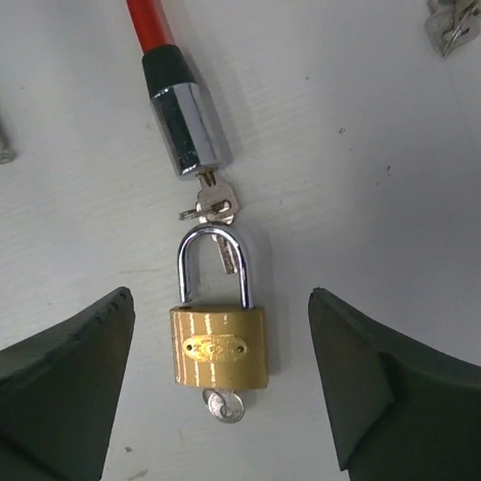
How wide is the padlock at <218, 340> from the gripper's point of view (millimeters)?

Roughly 41 millimeters.

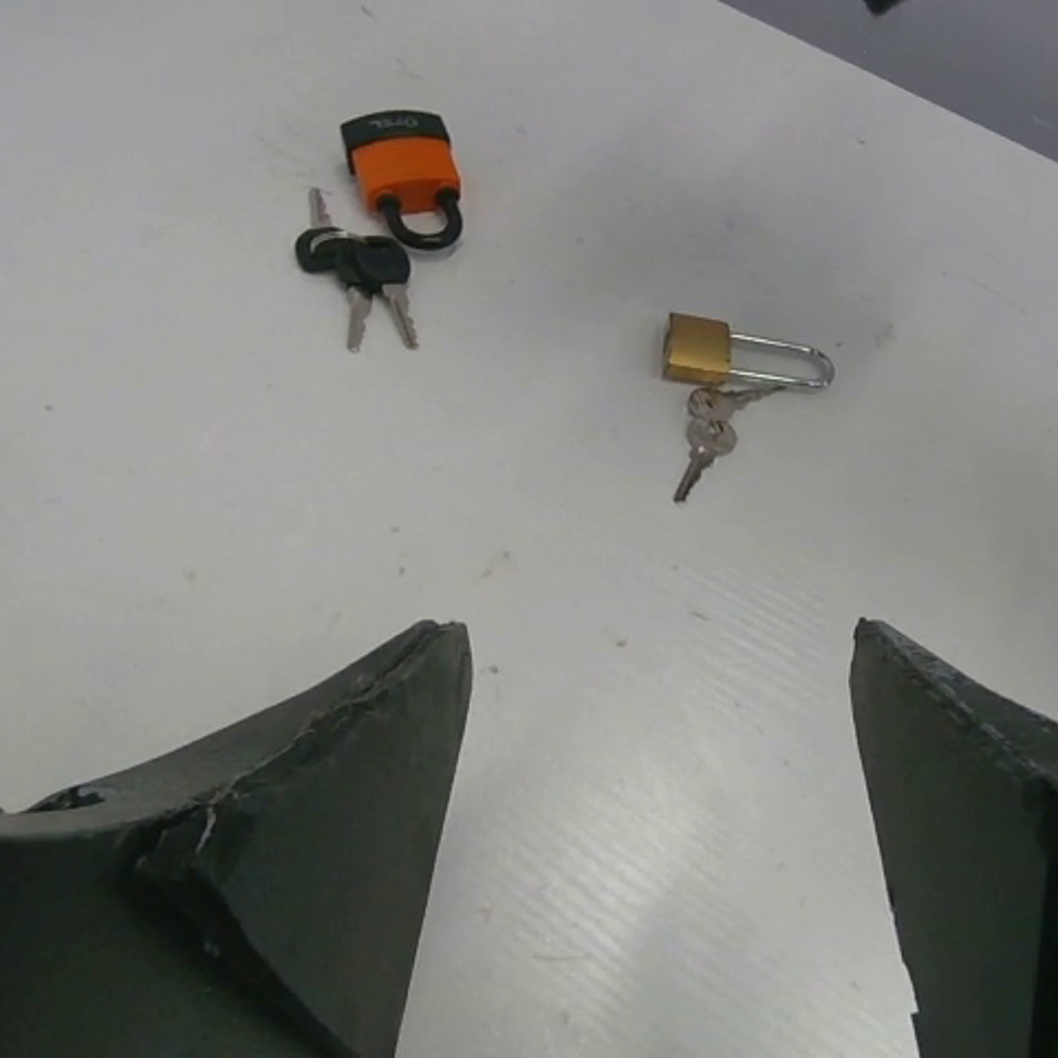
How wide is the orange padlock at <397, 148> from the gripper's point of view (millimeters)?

Roughly 43 millimeters.

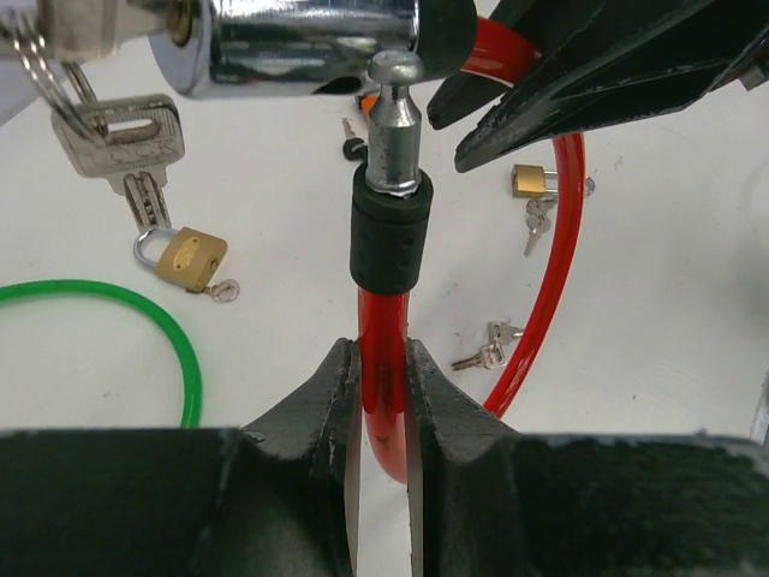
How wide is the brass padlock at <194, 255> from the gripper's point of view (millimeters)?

Roughly 47 millimeters.

